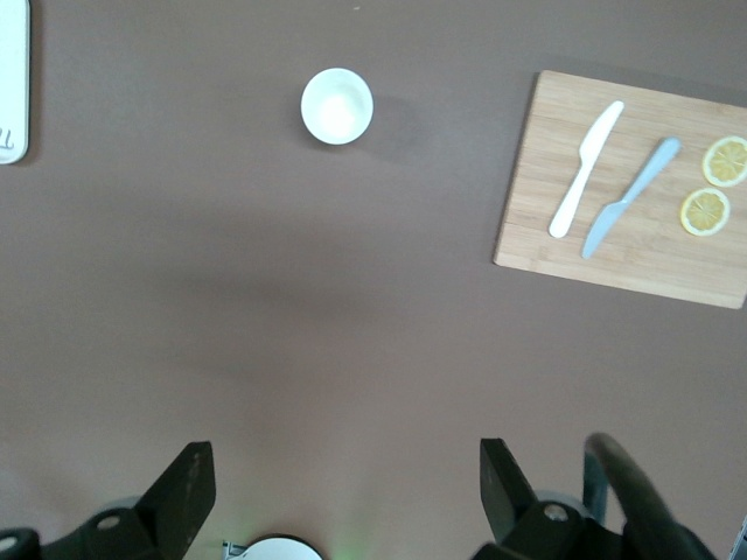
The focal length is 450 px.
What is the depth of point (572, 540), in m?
0.10
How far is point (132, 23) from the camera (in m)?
0.54
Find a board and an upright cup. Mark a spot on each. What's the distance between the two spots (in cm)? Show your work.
Board: pixel (530, 187), depth ≈ 55.6 cm
Upright cup: pixel (336, 107), depth ≈ 52.5 cm
Difference across the image ≈ 25.2 cm
Depth difference = 55.6 - 52.5 = 3.1 cm
Straight-line distance = √(difference across the image² + depth difference²) = √(25.2² + 3.1²) = 25.4 cm
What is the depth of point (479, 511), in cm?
67.2
